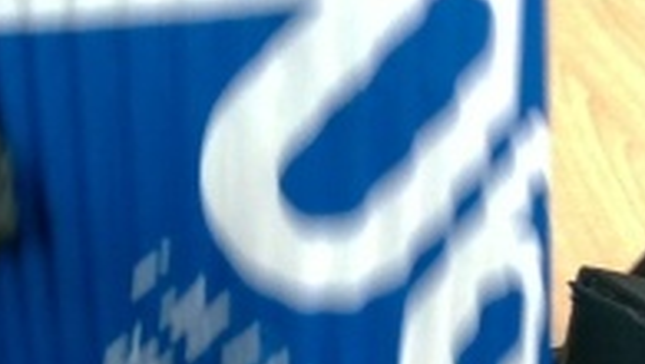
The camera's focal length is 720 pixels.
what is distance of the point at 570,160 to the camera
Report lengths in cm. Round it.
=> About 31 centimetres from the camera.
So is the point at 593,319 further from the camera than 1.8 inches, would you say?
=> yes
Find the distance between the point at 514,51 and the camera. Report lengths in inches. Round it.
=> About 3 inches.
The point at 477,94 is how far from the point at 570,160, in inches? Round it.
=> About 10 inches apart.
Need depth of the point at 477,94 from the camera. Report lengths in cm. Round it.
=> 7 centimetres from the camera.
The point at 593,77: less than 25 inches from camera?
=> yes
